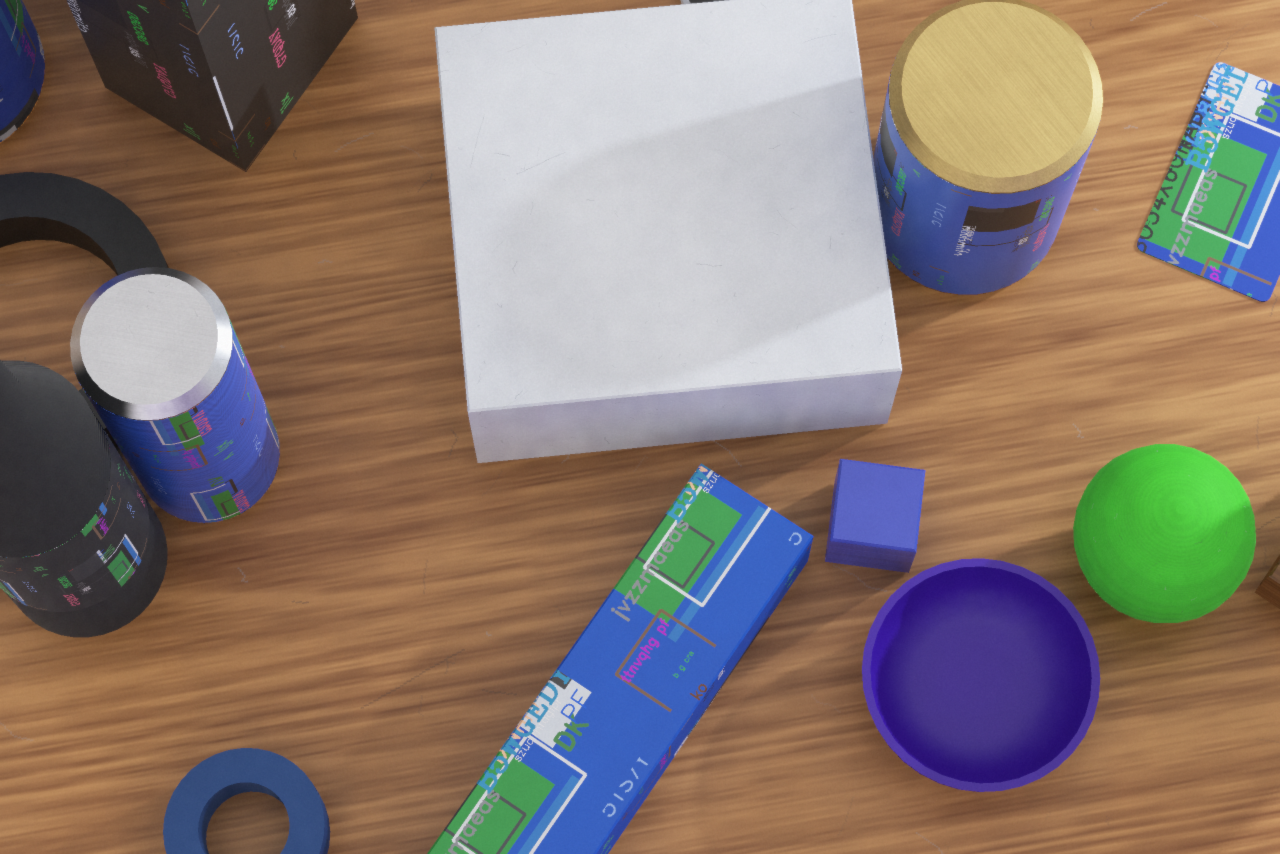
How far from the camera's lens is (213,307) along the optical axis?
2.988 ft

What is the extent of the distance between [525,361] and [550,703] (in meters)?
0.12

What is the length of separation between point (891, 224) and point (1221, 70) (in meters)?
0.16

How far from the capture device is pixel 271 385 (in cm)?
104.3

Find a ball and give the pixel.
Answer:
[1164, 533]

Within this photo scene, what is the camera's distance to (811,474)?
3.388 feet

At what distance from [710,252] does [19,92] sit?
0.27 meters

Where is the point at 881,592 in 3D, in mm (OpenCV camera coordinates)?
(88, 61, 1019)

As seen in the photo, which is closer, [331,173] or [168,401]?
[168,401]

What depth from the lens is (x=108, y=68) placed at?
1.05 meters

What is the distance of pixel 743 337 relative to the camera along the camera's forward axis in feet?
3.22

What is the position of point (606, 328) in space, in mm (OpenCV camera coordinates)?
(-12, -35, 982)

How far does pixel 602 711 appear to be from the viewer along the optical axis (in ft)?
3.18

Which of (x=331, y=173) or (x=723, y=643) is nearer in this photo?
(x=723, y=643)

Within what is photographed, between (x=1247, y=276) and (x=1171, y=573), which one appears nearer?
(x=1171, y=573)

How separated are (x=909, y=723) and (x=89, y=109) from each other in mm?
393

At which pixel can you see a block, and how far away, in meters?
(875, 515), 0.996 meters

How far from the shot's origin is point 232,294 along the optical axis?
3.457 ft

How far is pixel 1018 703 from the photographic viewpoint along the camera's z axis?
1.00 metres
